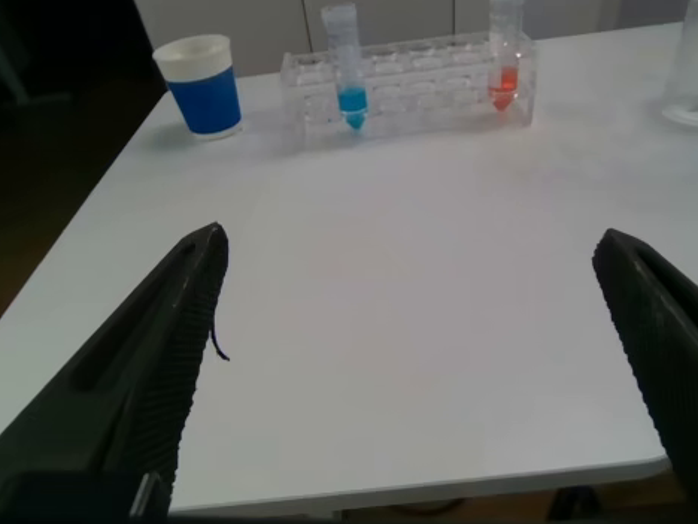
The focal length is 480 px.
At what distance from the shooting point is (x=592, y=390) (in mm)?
246

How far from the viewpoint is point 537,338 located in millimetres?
275

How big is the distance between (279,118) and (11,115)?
3.02 metres

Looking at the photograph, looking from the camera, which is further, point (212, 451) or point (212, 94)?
point (212, 94)

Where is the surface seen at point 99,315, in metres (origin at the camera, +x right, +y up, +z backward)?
(-0.173, -0.037, -0.339)

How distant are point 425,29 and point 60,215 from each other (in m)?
1.57

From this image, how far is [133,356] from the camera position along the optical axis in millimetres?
82

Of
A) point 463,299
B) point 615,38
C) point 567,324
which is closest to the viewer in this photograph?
point 567,324

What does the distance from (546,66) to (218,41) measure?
0.38 metres

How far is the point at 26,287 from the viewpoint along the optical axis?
0.37m

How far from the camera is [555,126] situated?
45.9 centimetres

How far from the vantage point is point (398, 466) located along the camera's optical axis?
231 mm

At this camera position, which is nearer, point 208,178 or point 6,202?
point 208,178

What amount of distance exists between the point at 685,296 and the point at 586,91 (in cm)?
49.7

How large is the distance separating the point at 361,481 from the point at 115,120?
2.79 meters

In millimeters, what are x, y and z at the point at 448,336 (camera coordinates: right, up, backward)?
(59, -44, -285)

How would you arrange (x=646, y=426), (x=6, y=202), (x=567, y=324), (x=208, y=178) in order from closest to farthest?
(x=646, y=426) < (x=567, y=324) < (x=208, y=178) < (x=6, y=202)

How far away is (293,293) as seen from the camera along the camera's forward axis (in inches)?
13.04

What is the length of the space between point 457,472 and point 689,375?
0.16 m

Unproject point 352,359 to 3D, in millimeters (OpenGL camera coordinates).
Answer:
(3, -57, -283)

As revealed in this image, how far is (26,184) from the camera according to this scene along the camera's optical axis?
2.18 meters

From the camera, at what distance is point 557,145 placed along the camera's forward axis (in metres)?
0.43

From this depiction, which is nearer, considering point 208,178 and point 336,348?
point 336,348
